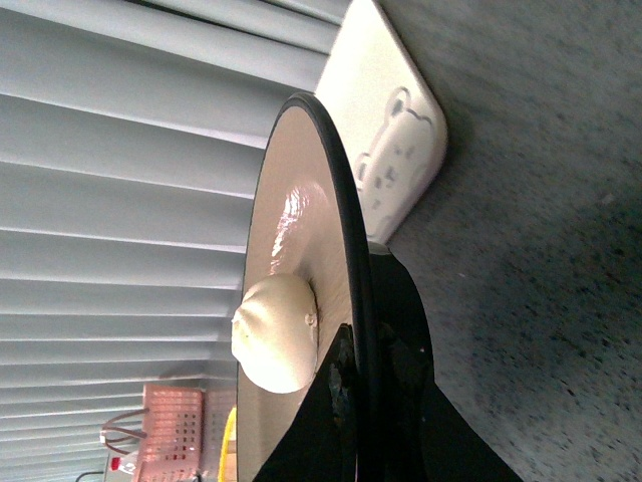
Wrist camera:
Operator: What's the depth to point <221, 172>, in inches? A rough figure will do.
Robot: Roughly 25 in
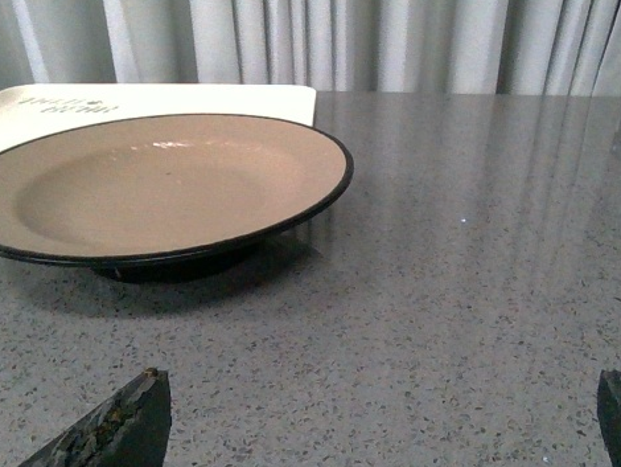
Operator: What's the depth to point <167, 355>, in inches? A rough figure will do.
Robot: Roughly 9 in
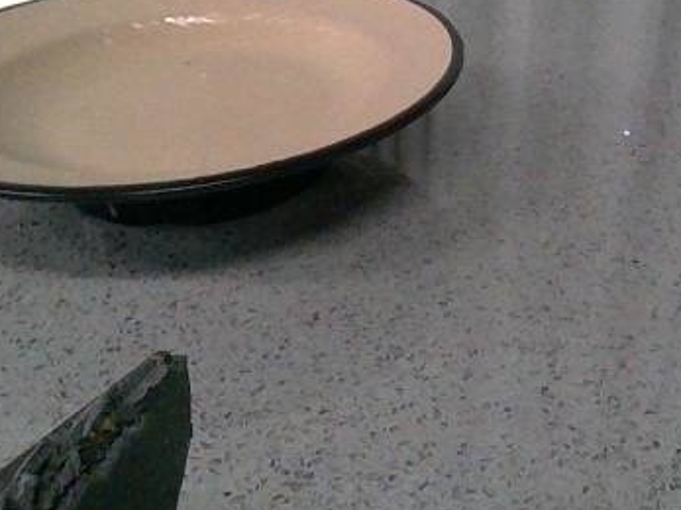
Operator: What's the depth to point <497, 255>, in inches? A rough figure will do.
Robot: Roughly 11 in
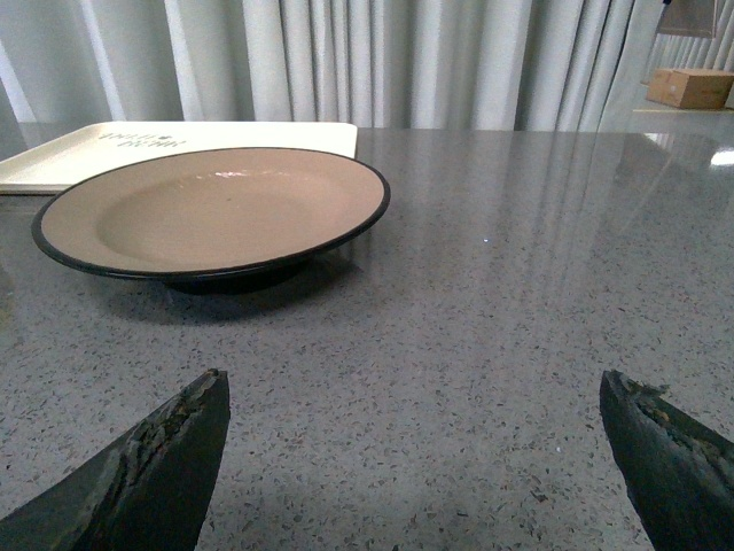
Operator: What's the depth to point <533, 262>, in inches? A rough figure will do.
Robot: Roughly 13 in
